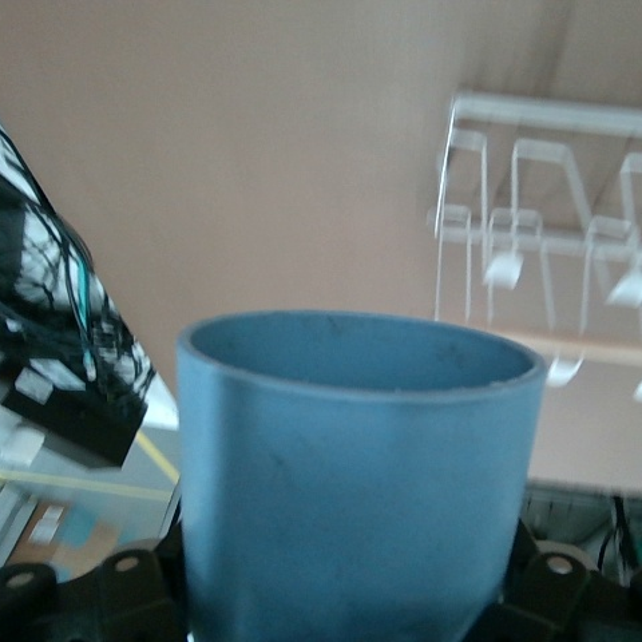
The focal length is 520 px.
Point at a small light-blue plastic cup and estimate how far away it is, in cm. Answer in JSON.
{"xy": [356, 444], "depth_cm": 7.8}
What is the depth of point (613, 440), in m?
0.813
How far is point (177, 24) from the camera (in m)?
0.373
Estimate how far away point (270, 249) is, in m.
0.556
